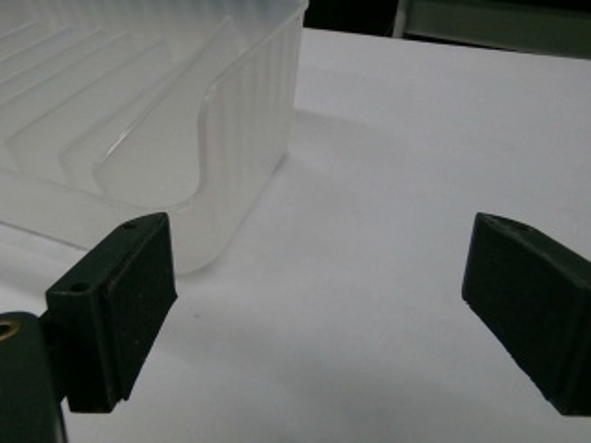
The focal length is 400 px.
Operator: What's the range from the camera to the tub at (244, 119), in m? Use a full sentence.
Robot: The scene depth at the tub at (244, 119) is 0.174 metres.
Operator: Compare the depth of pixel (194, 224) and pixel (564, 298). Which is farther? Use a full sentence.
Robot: Between pixel (194, 224) and pixel (564, 298), the greater distance from the camera belongs to pixel (194, 224).
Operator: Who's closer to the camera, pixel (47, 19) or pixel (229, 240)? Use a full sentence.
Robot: Of pixel (47, 19) and pixel (229, 240), the camera is closer to pixel (229, 240).
